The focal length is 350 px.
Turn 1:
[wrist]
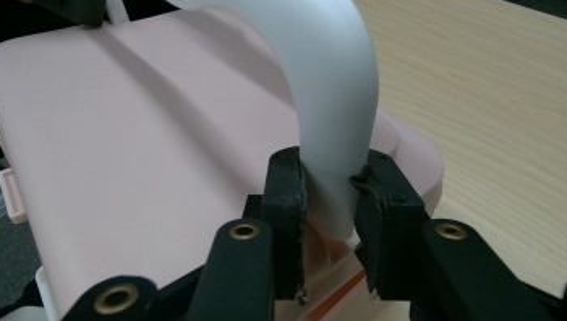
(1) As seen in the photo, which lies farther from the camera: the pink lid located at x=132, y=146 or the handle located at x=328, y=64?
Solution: pink lid
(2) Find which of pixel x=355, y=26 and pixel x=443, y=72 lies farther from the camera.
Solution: pixel x=443, y=72
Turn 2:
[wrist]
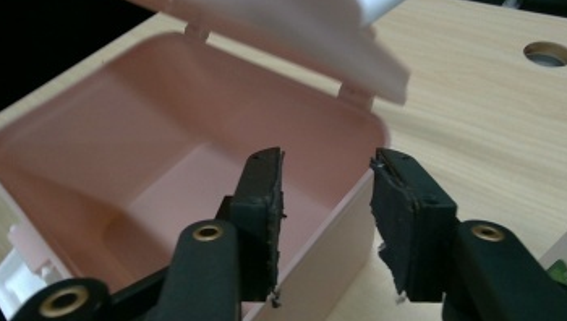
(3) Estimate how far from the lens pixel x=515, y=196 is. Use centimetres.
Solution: 28.2
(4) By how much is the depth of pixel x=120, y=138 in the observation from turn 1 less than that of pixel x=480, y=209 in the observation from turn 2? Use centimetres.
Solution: 11.7
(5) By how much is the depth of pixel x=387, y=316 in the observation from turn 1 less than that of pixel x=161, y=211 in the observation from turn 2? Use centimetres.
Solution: 7.5
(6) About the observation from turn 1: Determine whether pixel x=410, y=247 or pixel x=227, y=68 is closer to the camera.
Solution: pixel x=410, y=247
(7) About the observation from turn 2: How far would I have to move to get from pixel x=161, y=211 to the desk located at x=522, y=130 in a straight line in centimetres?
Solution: 34.7
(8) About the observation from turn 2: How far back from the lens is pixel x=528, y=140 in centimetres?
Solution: 31.5
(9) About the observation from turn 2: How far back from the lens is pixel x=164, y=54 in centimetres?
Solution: 29.2
